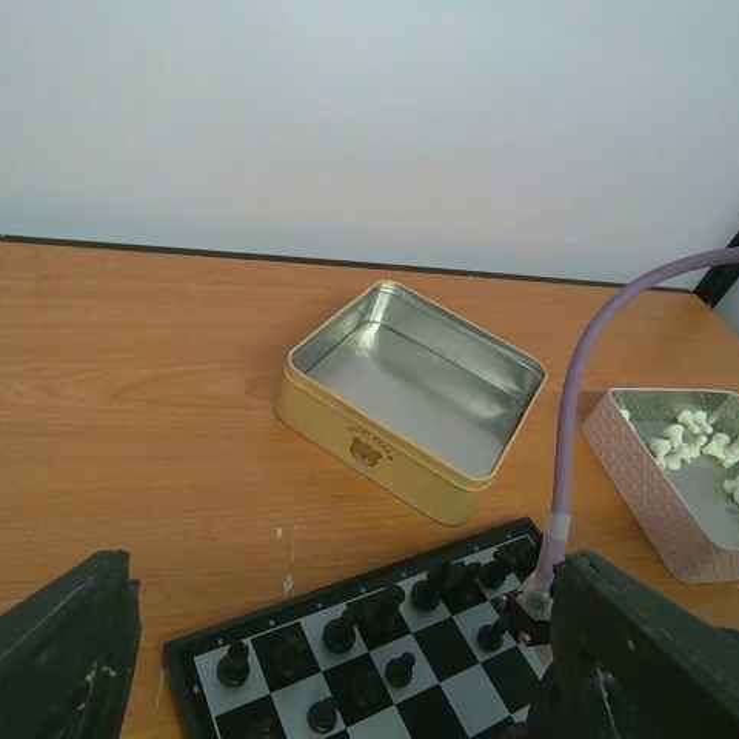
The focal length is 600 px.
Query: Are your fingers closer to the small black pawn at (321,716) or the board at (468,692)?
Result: Nearer: the small black pawn
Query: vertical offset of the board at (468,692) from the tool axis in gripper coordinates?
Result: Down: 0.246 m
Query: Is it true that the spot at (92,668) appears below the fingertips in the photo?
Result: Yes
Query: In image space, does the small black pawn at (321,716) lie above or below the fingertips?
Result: Below
